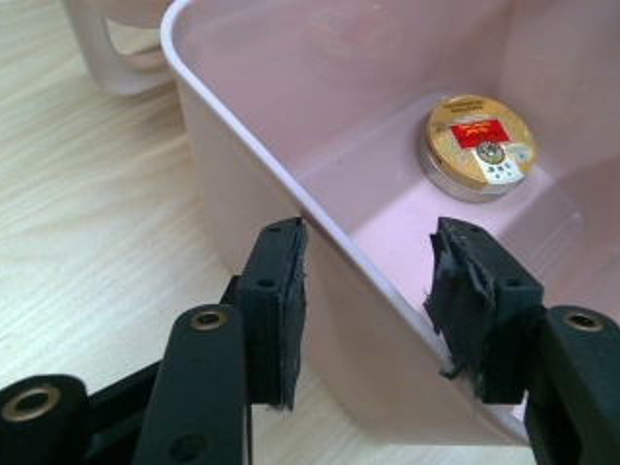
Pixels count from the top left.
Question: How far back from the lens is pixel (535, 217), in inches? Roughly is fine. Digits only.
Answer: 10

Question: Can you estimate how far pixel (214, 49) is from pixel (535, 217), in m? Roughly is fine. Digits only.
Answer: 0.21

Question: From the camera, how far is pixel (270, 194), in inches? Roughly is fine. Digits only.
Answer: 4

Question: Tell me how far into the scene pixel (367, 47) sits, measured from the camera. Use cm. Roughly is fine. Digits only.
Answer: 22

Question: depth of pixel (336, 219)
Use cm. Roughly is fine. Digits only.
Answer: 24

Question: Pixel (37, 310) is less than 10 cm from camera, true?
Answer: Nope

